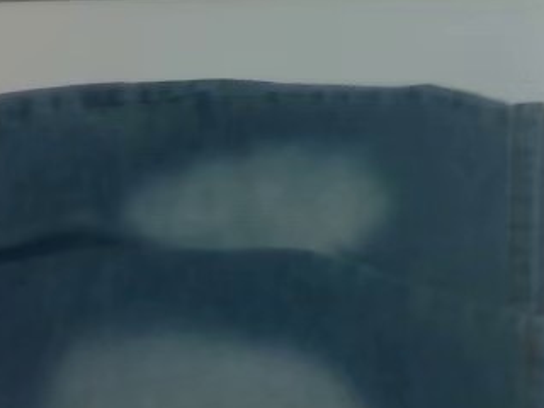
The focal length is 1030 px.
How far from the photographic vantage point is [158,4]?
81.7 centimetres

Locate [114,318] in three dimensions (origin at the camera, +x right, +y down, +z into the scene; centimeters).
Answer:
(-9.1, 6.7, 60.6)

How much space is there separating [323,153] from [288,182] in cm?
3.1

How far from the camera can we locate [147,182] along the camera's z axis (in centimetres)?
68.4

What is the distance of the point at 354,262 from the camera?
1.976 feet

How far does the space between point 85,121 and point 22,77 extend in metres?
0.092

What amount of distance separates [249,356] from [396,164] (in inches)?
6.42

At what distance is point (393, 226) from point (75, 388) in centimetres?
20.6

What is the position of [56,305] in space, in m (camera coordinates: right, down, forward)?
(-0.127, 0.060, 0.621)

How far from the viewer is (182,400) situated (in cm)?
56.4

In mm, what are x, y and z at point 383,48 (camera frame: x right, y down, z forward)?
(79, -111, 734)

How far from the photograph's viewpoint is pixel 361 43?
0.743 meters

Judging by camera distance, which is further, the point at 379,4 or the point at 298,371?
the point at 379,4

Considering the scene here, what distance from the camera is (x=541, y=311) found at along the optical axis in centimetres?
56.6

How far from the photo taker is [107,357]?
59.1 centimetres

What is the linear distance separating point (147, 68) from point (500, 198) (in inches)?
11.41

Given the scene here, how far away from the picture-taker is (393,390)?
1.776 ft

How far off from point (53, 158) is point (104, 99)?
0.058 metres

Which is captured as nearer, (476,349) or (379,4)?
(476,349)

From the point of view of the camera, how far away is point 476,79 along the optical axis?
0.696 metres
